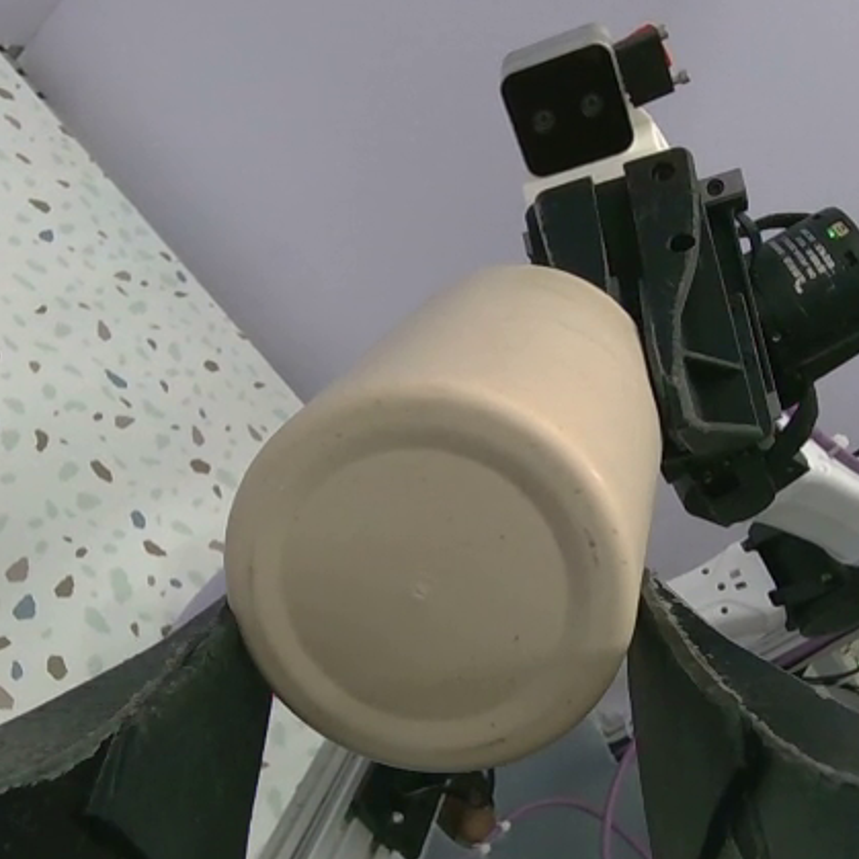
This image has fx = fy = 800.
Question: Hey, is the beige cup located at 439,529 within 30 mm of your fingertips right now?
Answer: No

